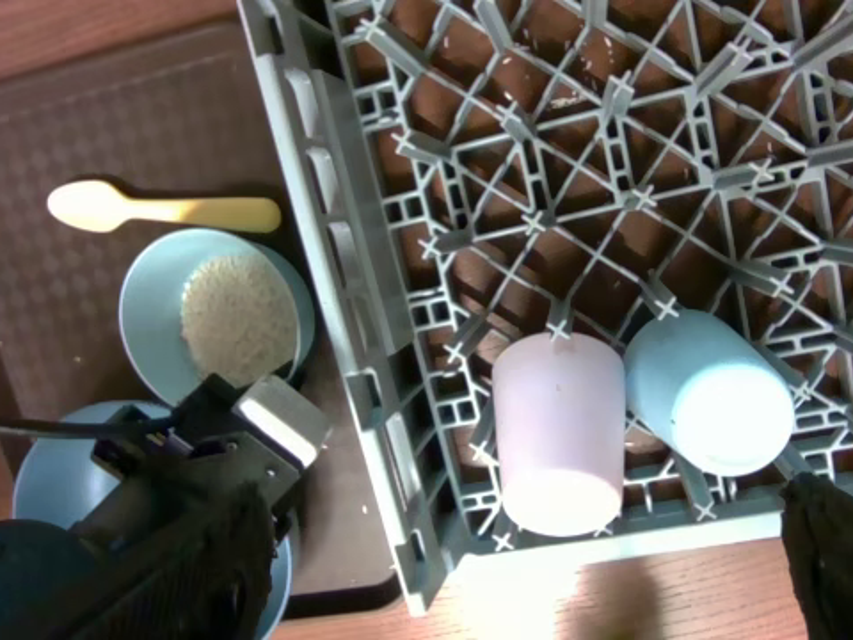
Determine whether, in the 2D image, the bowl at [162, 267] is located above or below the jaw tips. Above.
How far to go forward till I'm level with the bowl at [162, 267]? 26.6 cm.
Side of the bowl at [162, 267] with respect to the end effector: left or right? Left.
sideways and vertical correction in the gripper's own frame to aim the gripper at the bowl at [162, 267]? 22.3 cm to the left, then 5.0 cm down.
